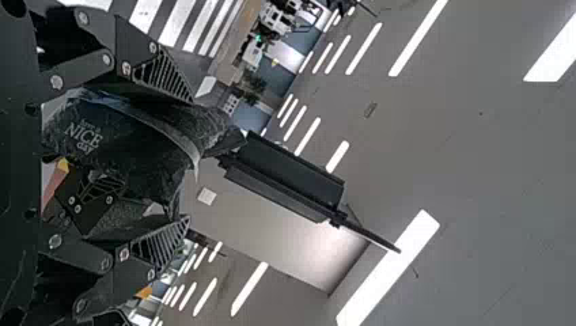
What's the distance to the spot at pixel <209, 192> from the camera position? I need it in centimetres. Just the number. 240
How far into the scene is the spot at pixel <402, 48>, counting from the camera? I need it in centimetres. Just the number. 432
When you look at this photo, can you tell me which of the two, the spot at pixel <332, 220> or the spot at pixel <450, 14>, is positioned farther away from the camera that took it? spot at pixel <450, 14>
